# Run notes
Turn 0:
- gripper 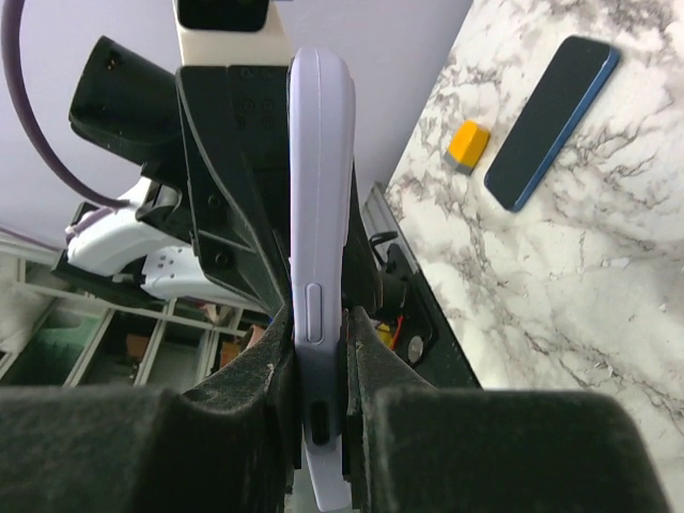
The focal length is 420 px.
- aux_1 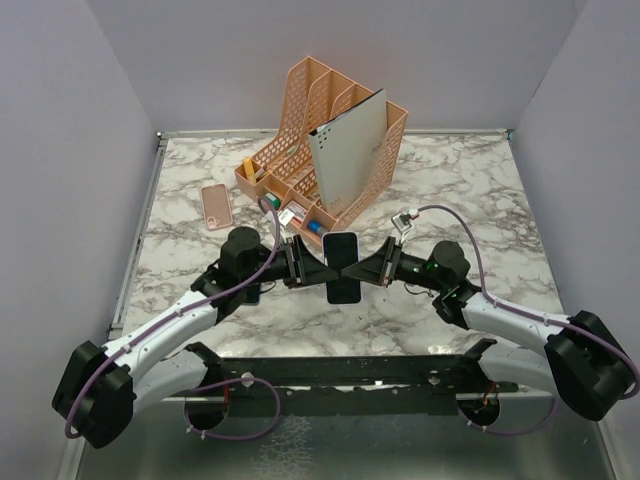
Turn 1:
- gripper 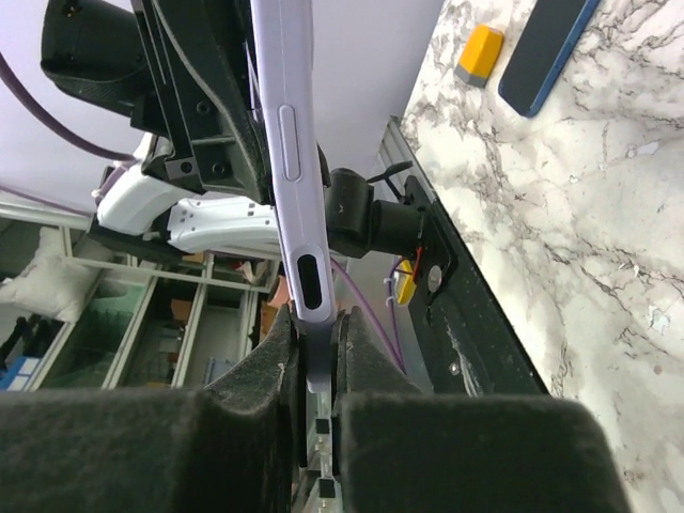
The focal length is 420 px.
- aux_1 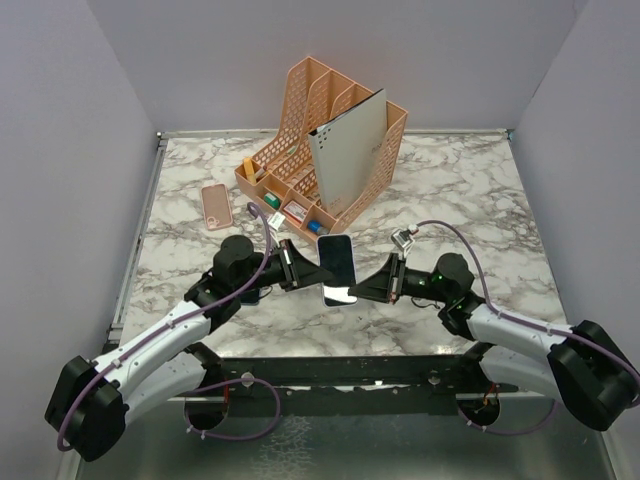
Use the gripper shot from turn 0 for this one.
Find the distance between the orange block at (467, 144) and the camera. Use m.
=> 0.450
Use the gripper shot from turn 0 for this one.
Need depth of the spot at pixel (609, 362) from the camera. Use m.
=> 0.258
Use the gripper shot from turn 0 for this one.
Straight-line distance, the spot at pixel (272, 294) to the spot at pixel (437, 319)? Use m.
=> 0.324
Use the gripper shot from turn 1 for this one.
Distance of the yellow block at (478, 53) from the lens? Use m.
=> 0.407
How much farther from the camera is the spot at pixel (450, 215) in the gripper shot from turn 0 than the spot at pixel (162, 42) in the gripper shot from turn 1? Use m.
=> 0.294
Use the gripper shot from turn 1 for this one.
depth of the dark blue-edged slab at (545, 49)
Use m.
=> 0.324
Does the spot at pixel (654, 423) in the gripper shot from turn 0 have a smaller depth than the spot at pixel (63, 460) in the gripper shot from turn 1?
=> No.
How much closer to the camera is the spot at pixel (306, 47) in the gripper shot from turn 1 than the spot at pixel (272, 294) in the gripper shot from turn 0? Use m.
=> 0.080
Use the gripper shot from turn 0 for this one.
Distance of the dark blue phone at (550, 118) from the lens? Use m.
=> 0.352
